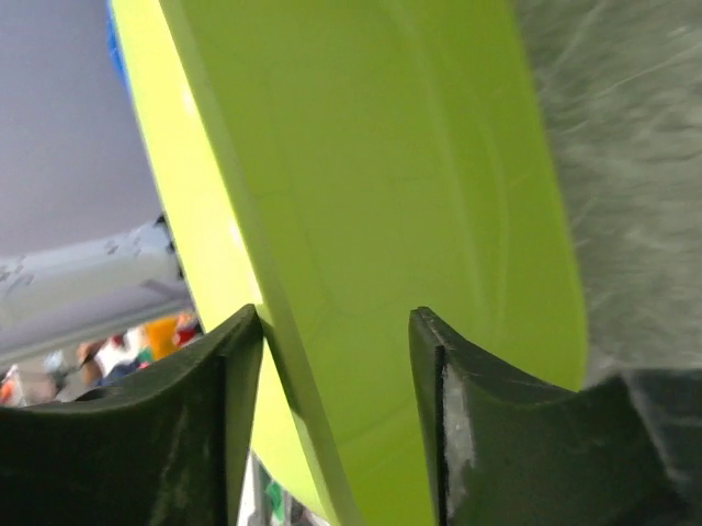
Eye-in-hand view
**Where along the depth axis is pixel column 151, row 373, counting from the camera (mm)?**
Its depth is about 84 mm.

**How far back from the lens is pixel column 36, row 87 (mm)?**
About 634 mm.

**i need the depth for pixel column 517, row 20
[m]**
0.300 m.

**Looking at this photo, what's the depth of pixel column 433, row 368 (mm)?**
Approximately 114 mm.

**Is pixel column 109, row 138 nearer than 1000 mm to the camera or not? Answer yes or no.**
Yes.

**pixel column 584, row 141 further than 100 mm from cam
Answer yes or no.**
Yes.

